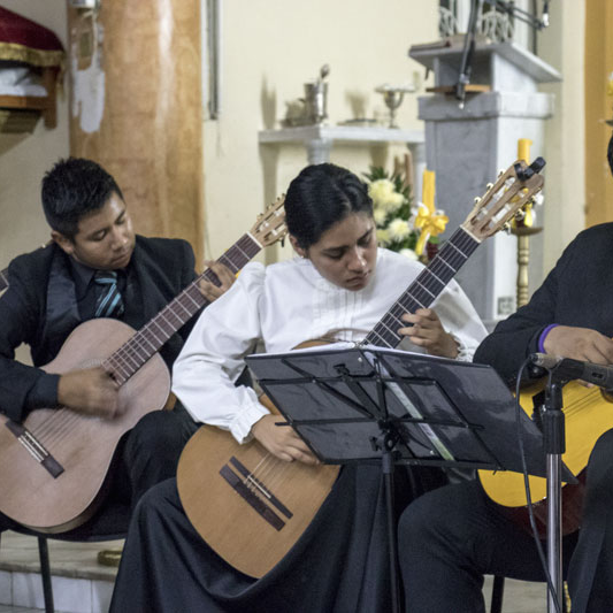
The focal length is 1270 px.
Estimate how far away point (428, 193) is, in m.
4.941
